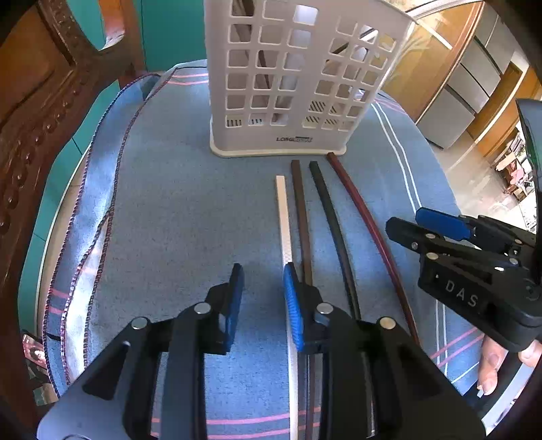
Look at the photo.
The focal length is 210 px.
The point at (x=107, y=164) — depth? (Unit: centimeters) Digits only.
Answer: 14.5
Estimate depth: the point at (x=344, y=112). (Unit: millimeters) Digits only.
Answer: 146
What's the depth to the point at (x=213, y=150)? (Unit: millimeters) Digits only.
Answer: 173
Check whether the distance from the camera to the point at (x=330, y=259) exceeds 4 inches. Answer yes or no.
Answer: yes
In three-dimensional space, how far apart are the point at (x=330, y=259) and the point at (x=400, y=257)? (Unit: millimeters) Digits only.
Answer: 70
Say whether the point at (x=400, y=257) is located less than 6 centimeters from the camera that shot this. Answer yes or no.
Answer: no
